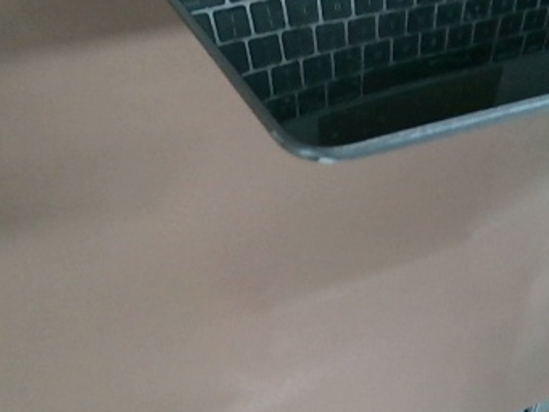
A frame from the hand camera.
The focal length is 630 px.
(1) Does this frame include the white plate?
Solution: No.
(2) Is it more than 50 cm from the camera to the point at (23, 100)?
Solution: No.
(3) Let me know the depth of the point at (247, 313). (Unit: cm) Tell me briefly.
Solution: From where the picture was taken, the point at (247, 313) is about 44 cm away.
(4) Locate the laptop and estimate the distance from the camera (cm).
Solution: (390, 4), 19 cm
